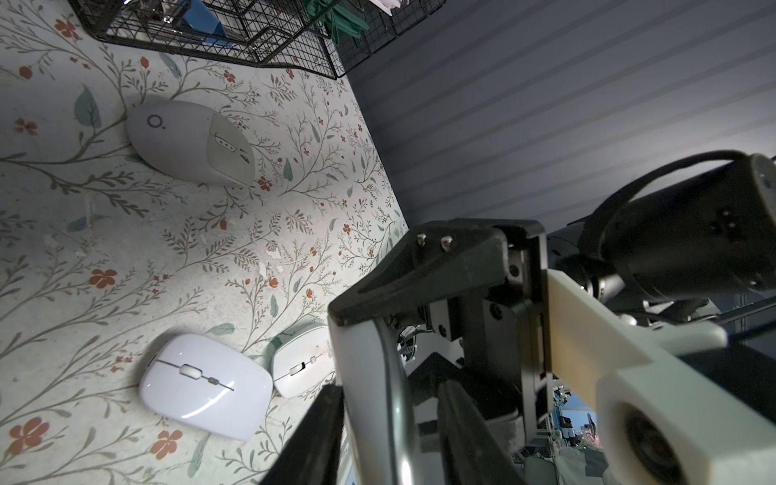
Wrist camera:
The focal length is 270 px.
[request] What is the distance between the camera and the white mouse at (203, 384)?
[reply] 21.2 cm.
